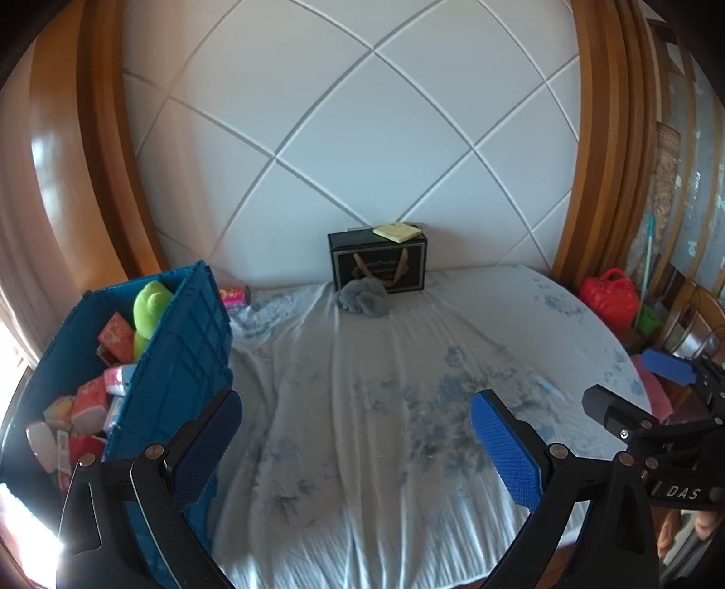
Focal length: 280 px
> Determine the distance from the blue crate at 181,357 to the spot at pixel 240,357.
33.5 cm.
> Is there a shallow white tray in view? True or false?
False.
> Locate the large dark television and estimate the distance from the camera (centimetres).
Not in view.
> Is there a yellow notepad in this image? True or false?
True.
